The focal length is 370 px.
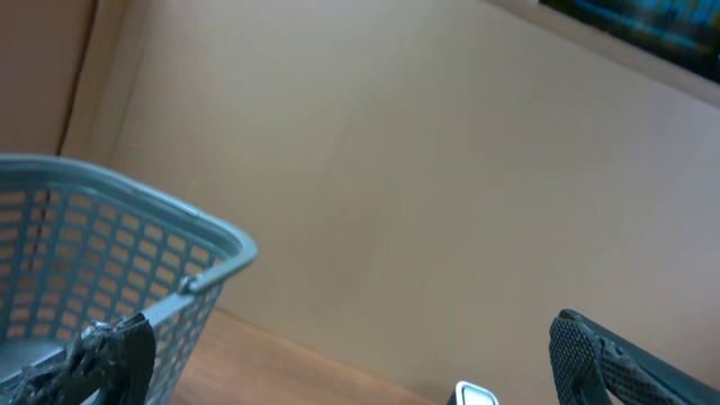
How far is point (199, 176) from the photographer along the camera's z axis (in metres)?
0.736

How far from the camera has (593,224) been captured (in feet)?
2.278

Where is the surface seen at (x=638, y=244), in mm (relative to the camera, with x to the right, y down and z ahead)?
(533, 79, 694)

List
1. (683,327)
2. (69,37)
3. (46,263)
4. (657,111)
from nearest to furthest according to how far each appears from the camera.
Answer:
(46,263) < (69,37) < (657,111) < (683,327)

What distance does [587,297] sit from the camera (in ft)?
2.348

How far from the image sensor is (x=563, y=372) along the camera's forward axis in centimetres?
8.2

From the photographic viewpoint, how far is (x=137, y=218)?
468 mm

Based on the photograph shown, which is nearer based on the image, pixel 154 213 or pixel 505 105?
pixel 154 213

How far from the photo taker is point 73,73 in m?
0.616

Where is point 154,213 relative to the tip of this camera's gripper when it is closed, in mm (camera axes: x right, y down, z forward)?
(-264, -21, 371)

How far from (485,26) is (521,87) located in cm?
12.8

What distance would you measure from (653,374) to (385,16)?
2.329ft

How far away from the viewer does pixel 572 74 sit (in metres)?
0.659

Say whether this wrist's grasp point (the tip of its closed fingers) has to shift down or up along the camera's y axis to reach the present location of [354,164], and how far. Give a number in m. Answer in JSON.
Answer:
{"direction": "up", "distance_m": 0.109}

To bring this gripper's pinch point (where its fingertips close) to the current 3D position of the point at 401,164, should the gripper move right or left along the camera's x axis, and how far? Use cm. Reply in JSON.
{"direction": "right", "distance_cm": 7.8}

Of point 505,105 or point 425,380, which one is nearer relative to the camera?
point 505,105

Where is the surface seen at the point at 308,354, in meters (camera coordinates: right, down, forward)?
(-0.107, 0.313, 0.753)

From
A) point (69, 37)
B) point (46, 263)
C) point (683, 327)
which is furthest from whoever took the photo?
point (683, 327)

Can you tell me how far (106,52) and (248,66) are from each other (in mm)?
252

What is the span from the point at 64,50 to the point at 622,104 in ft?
3.153

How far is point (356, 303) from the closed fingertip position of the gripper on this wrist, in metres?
0.679

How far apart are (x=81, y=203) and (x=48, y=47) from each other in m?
0.285

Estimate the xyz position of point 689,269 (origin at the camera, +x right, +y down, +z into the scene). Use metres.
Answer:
(0.631, 0.126, 0.694)

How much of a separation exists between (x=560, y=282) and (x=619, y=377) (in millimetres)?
746

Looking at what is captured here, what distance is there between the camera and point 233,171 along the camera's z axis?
0.730 m

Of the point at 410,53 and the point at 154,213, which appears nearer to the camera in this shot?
the point at 154,213

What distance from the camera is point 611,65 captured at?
0.651m
